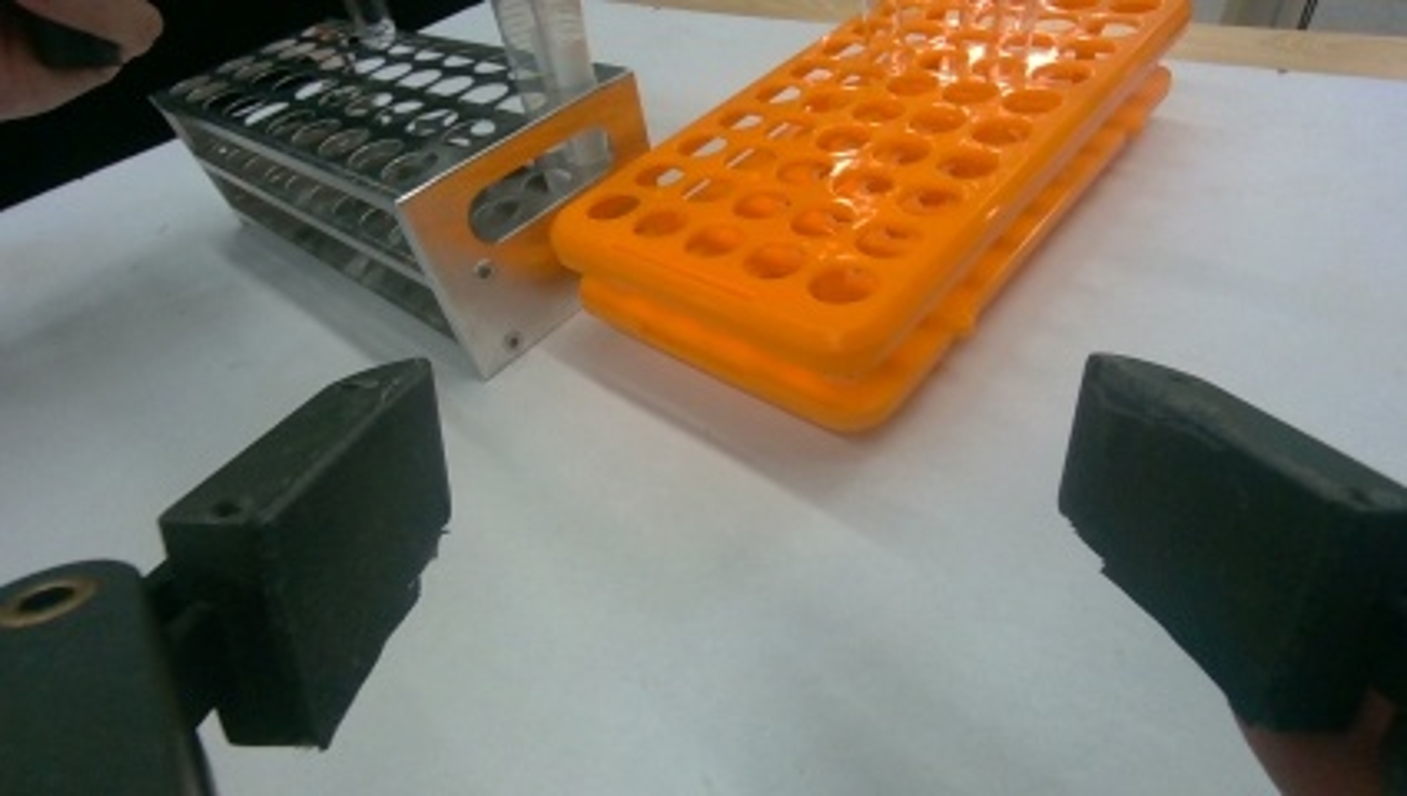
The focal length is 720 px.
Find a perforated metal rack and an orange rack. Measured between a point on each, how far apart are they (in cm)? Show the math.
Perforated metal rack: at (373, 150), depth ≈ 24.7 cm
Orange rack: at (798, 247), depth ≈ 20.4 cm
Difference across the image ≈ 14.7 cm
Depth difference = 24.7 - 20.4 = 4.3 cm
Straight-line distance = √(difference across the image² + depth difference²) = √(14.7² + 4.3²) = 15.3 cm
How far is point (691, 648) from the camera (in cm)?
17.6
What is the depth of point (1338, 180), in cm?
26.0
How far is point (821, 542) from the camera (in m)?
0.19
